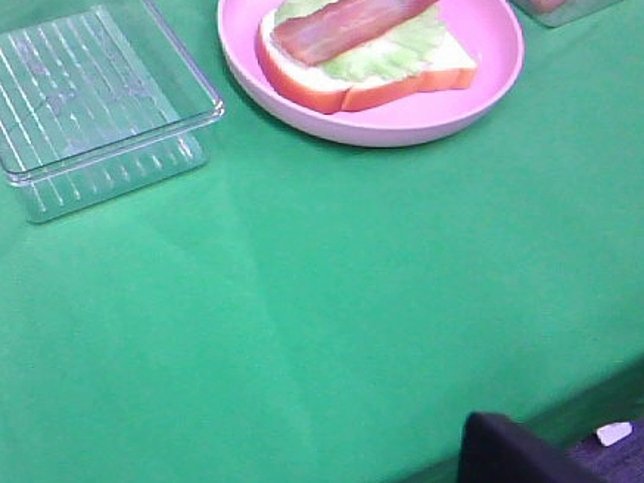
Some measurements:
the sandwich seen at [358, 37] horizontal offset from tool tip: right: 10.0 cm
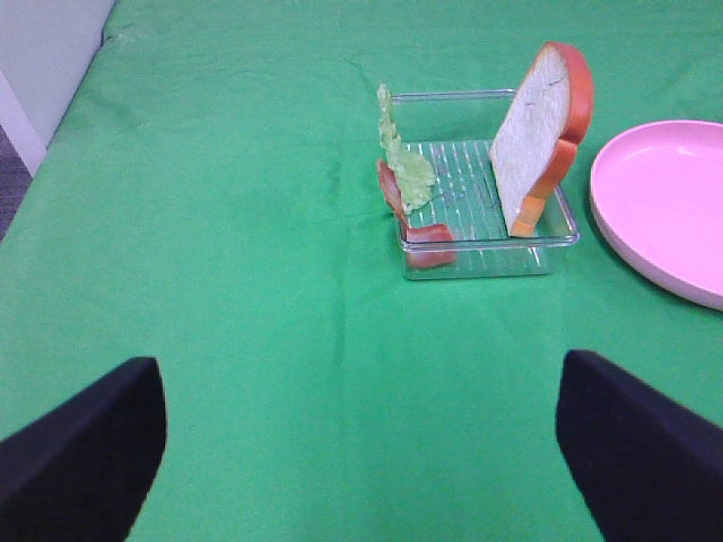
the bread seen at [533, 149] horizontal offset from tool tip: right: 14.1 cm
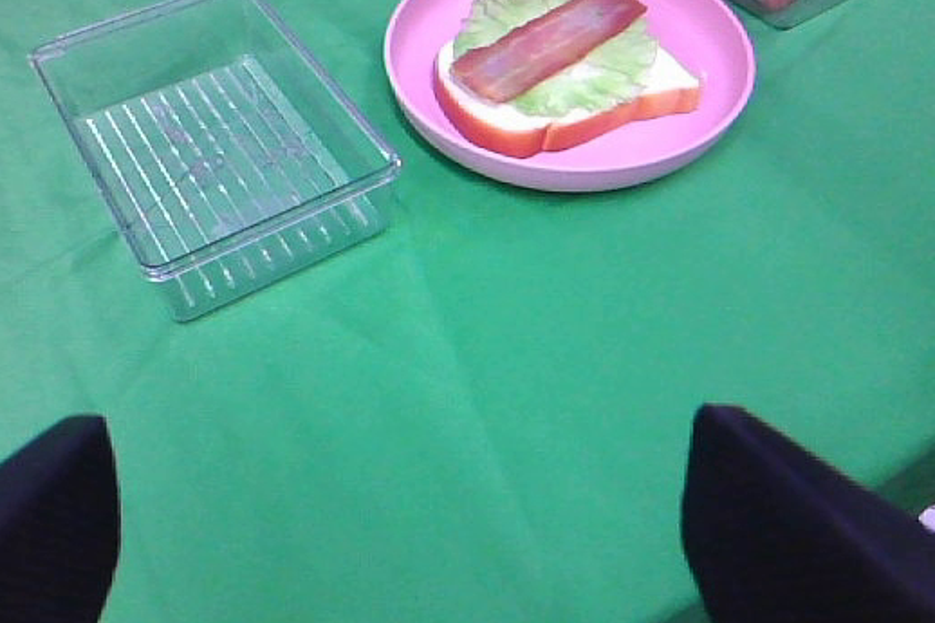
the sandwich seen at [551, 65] horizontal offset from tool tip: right: 9.3 cm
